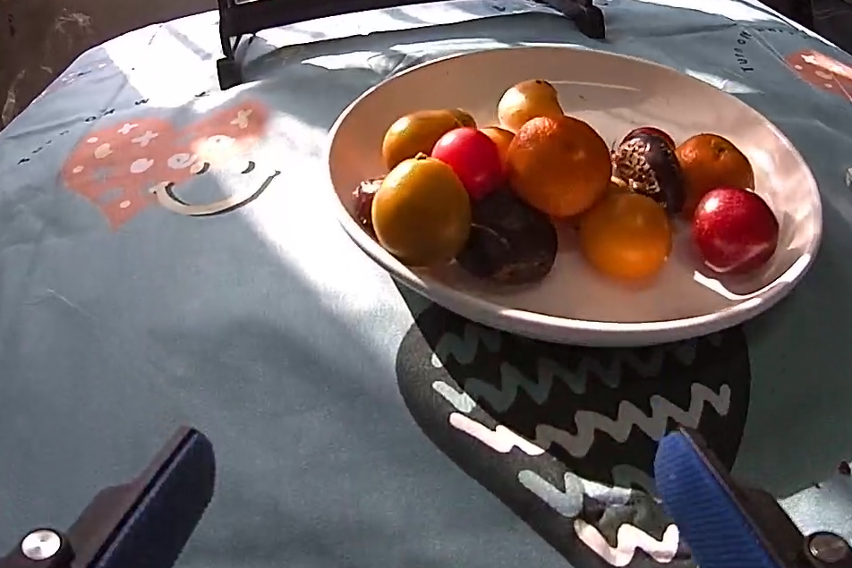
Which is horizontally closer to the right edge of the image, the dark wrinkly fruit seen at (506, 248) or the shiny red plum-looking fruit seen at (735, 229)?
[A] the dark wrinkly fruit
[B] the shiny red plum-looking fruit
B
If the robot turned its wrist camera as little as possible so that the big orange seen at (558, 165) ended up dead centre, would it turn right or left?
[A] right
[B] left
A
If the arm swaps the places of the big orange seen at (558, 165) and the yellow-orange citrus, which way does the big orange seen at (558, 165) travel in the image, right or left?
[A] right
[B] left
B
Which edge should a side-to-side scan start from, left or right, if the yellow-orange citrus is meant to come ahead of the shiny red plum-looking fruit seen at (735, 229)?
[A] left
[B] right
A
